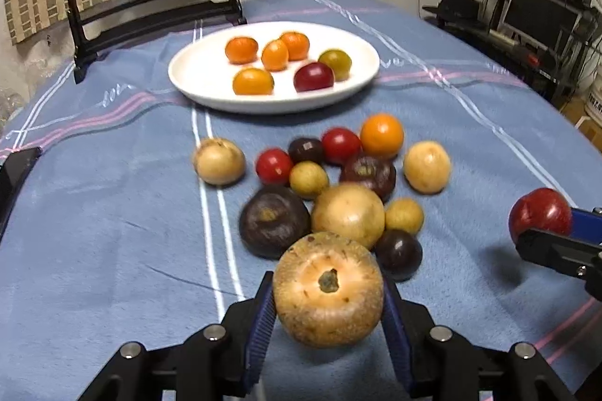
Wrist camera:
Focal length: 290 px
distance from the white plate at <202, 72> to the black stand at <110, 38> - 32.4 cm
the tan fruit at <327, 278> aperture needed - 4.1 cm
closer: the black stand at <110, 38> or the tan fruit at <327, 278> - the tan fruit
